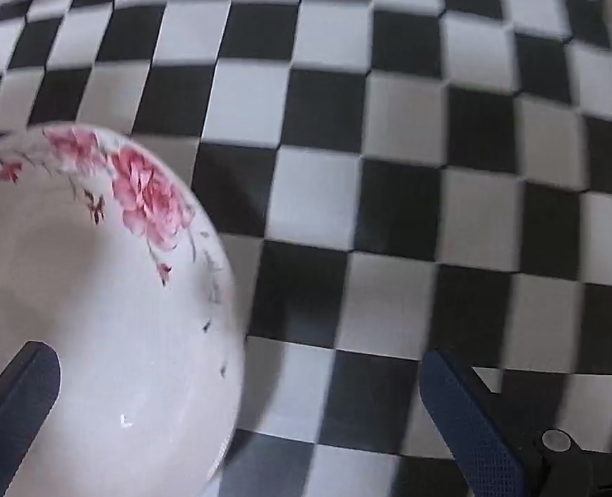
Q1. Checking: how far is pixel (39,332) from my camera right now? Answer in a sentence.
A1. Seen from the camera, pixel (39,332) lies at a depth of 7 in.

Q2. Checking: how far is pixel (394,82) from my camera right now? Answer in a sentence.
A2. Seen from the camera, pixel (394,82) lies at a depth of 7 in.

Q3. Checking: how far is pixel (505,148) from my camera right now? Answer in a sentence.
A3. Seen from the camera, pixel (505,148) lies at a depth of 7 in.

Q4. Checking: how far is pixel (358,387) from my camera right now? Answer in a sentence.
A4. Seen from the camera, pixel (358,387) lies at a depth of 7 in.

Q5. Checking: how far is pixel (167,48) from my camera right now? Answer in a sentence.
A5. Seen from the camera, pixel (167,48) lies at a depth of 8 in.

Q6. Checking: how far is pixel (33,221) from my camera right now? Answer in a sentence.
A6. Seen from the camera, pixel (33,221) lies at a depth of 7 in.

